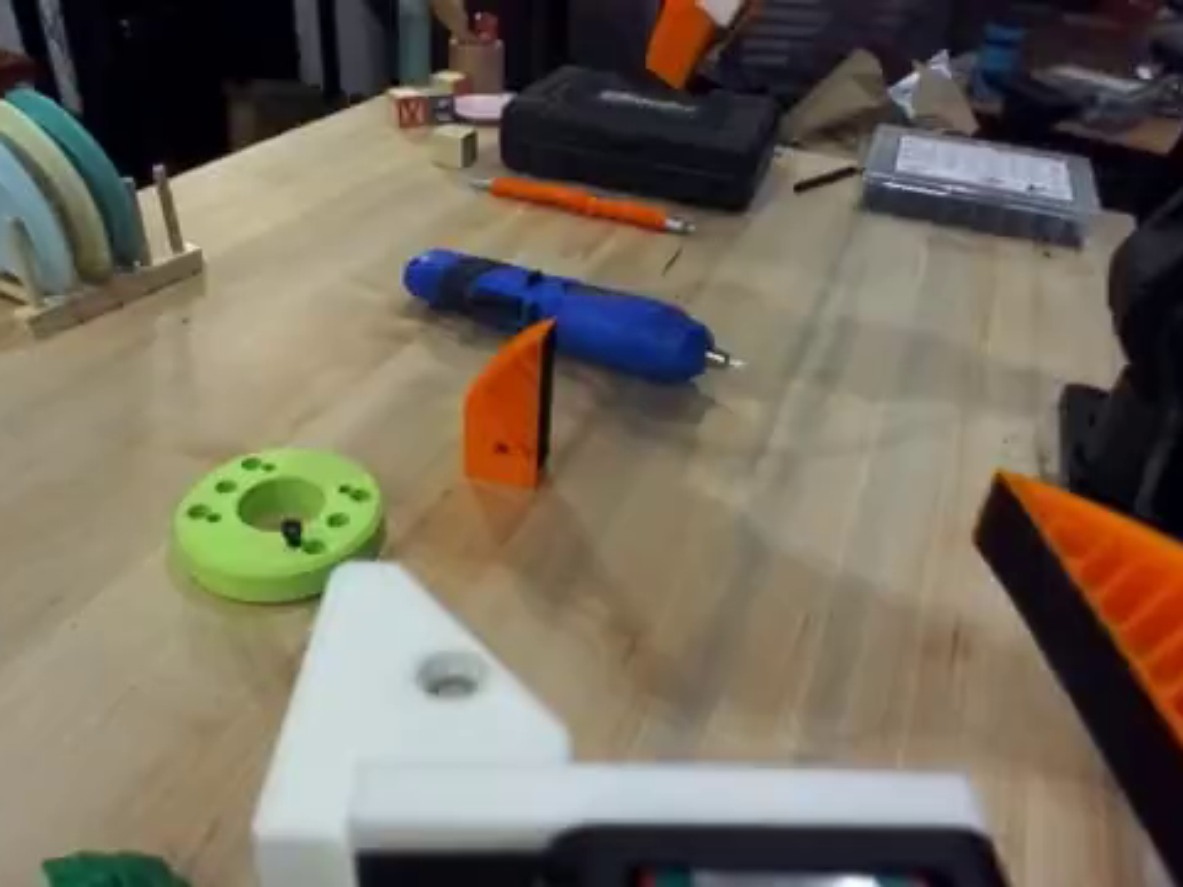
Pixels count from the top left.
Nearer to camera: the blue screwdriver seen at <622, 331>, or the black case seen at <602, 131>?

Looks like the blue screwdriver.

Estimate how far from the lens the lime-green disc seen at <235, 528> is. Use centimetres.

38.4 cm, roughly.

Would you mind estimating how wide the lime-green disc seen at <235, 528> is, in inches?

Somewhere near 3.5 in.

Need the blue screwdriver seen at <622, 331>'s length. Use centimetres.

It measures roughly 22.1 cm.

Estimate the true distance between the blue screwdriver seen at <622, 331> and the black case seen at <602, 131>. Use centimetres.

Somewhere around 32.6 cm.

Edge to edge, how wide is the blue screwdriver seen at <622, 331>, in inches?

Around 1.8 in across.

